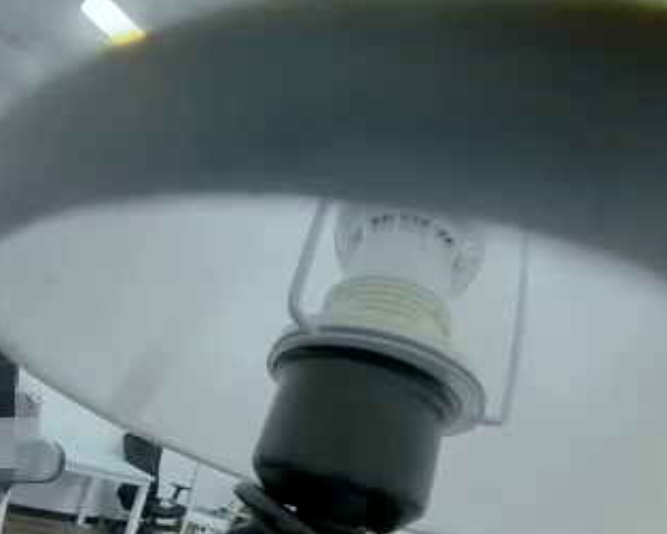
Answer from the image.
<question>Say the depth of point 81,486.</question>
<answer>172.9cm</answer>
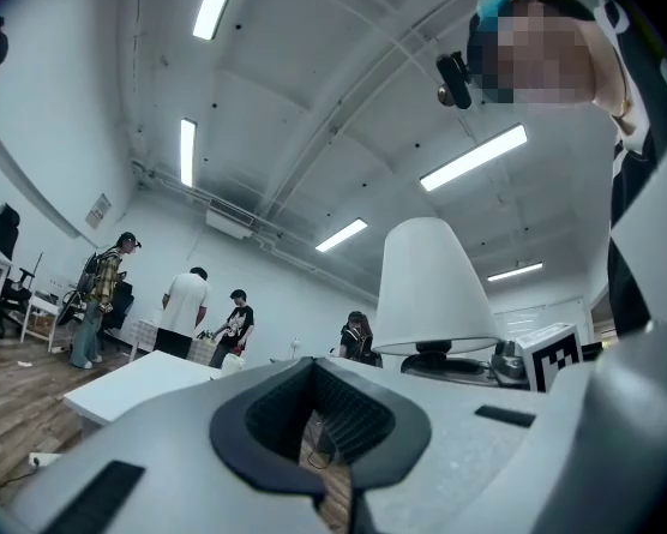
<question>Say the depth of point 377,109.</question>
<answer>173.2cm</answer>
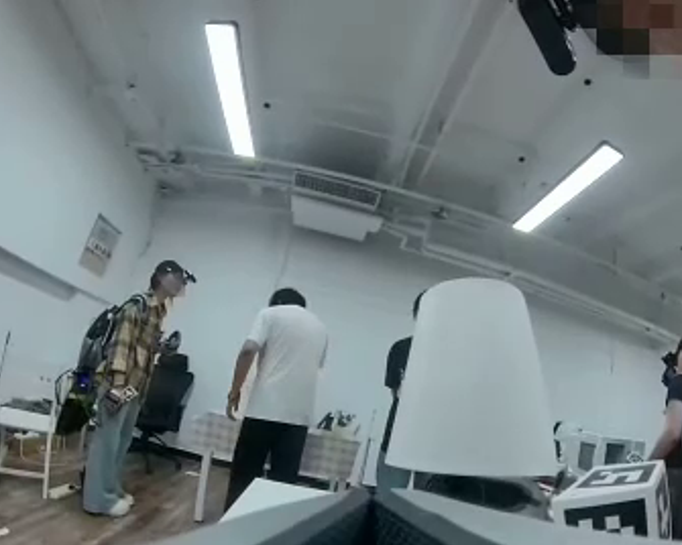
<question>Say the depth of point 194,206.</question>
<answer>372.7cm</answer>
